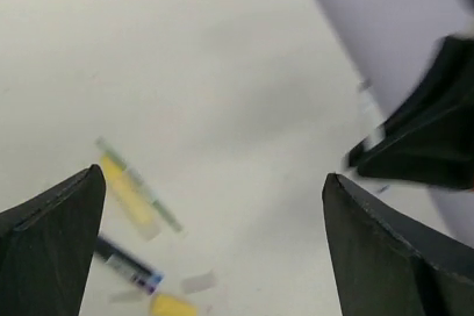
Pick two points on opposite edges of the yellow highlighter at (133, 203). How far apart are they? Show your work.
Physical span ≈ 10.4 cm
Endpoints: (101, 158), (156, 235)
Span in the image = √((156 − 101)² + (235 − 158)²) = 95 px
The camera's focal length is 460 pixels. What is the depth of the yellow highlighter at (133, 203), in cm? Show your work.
Distance = focal length × physical span ÷ span in the image = 460 × 10.4 ÷ 95 = 50.4 cm
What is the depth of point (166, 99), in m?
0.58
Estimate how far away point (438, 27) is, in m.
0.78
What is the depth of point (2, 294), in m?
0.09
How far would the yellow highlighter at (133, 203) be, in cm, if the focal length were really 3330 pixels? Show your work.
Distance = focal length × physical span ÷ span in the image = 3330 × 10.4 ÷ 95 = 364.5 cm
